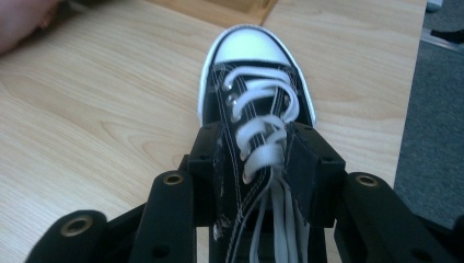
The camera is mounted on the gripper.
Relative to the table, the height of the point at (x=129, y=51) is 0.0 centimeters.
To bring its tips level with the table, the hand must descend 8.4 centimeters.
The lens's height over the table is 18.8 centimeters.
